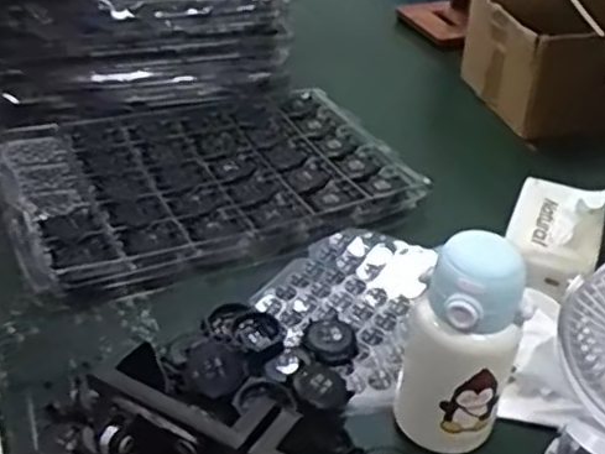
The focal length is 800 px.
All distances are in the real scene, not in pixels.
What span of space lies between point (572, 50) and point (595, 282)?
54.3 cm

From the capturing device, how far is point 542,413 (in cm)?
68.6

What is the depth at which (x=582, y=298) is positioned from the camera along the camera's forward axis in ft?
1.94

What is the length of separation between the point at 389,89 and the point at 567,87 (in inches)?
20.15

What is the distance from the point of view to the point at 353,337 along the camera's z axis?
29.02 inches

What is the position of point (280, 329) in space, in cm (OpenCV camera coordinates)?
(-2.1, 9.5, 73.9)

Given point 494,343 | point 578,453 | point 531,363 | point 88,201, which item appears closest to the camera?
point 494,343

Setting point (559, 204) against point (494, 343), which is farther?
point (559, 204)

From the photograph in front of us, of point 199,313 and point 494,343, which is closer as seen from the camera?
point 494,343

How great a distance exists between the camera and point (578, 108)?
1077 millimetres

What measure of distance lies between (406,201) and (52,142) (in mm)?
439

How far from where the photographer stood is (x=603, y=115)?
108.4 centimetres

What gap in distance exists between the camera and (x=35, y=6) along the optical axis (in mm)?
1029

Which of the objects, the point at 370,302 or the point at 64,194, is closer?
the point at 370,302

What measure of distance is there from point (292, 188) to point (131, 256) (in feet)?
0.70

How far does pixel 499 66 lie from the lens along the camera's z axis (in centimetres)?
110.7

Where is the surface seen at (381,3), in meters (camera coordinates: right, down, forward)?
(0.153, -0.432, 1.533)

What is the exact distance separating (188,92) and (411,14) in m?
0.49

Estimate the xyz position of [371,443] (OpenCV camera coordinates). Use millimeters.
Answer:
(57, 178, 654)

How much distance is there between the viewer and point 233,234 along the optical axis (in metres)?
0.84

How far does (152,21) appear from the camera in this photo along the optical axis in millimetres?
1068

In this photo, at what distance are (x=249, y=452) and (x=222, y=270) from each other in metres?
0.45

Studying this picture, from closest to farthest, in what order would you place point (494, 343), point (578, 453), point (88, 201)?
1. point (494, 343)
2. point (578, 453)
3. point (88, 201)
